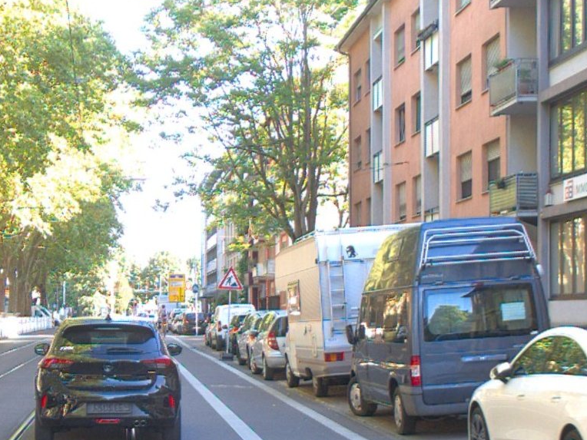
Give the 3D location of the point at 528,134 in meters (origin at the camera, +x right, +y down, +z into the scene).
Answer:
(6.39, -2.21, 35.30)

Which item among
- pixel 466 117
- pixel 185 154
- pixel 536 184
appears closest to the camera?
pixel 536 184

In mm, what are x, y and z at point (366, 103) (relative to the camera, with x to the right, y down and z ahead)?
(3136, -4839, 55475)

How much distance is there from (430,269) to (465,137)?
24401 millimetres

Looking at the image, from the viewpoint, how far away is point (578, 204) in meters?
30.3

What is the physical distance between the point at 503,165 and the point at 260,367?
942cm

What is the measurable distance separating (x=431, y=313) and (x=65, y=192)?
60.8 meters

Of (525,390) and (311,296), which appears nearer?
(525,390)

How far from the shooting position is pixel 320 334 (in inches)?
899

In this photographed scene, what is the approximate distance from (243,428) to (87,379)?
12.4 feet

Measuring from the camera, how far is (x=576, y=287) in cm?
3092

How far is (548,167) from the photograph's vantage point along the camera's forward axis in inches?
1291

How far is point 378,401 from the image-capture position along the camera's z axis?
19.4 meters

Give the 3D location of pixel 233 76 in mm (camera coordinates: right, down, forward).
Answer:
(-2587, -5899, 54088)

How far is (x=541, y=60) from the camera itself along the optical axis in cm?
3296

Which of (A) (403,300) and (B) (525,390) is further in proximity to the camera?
(A) (403,300)

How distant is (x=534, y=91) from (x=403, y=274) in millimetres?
19617

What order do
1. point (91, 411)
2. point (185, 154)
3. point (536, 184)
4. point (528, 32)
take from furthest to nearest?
point (185, 154)
point (528, 32)
point (536, 184)
point (91, 411)

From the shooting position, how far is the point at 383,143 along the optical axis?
166 feet

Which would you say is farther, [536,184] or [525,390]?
[536,184]

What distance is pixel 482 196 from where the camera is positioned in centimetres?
3823

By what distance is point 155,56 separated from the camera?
56.1 metres

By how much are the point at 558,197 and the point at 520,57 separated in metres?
4.86
